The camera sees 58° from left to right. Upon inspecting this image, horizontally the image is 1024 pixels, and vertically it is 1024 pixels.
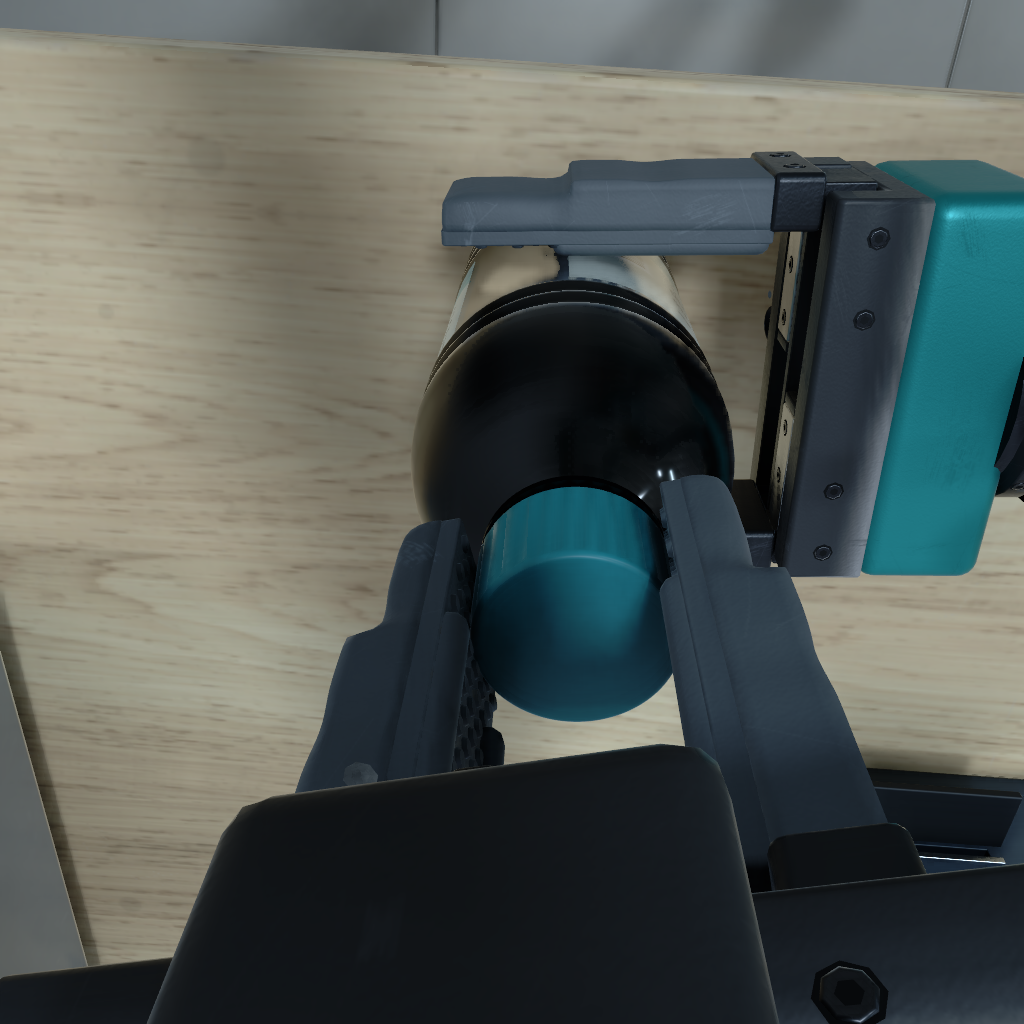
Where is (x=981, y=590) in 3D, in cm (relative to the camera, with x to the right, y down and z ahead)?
(18.7, 3.1, 36.7)

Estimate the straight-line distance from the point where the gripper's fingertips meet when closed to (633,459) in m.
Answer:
0.021

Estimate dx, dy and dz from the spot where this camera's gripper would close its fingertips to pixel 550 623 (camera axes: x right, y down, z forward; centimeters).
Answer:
(-0.5, 0.7, -2.0)

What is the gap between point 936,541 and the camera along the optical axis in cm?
23.1

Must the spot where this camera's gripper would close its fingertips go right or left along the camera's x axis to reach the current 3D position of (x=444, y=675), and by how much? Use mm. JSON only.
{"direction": "left", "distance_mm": 19}

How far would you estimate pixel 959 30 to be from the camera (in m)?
1.055

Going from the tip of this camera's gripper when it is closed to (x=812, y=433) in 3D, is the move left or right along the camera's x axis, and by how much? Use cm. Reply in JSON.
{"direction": "right", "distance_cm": 6.1}

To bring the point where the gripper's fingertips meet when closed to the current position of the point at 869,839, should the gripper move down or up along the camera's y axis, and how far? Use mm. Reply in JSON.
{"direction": "down", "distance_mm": 19}

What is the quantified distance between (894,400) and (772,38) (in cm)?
102.4

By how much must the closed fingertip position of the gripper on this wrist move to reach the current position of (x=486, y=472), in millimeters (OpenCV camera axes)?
(-15, -17, 4)

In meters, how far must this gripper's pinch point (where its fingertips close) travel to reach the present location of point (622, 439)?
0.024

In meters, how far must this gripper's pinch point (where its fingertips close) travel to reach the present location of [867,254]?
0.100

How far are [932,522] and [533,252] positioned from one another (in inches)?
4.67

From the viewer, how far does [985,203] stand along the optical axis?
0.192 meters

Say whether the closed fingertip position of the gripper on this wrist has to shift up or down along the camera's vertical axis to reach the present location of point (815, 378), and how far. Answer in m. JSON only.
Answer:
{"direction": "up", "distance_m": 0.040}

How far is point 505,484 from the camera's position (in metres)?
0.160

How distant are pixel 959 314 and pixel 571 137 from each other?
14.1 cm

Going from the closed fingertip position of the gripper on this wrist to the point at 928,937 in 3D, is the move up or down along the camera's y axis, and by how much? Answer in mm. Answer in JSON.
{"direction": "down", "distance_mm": 20}

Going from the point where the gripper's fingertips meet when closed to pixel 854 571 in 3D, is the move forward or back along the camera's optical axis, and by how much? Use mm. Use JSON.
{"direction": "forward", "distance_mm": 79}

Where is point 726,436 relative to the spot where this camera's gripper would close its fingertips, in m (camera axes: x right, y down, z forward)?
(0.030, -0.024, 0.019)
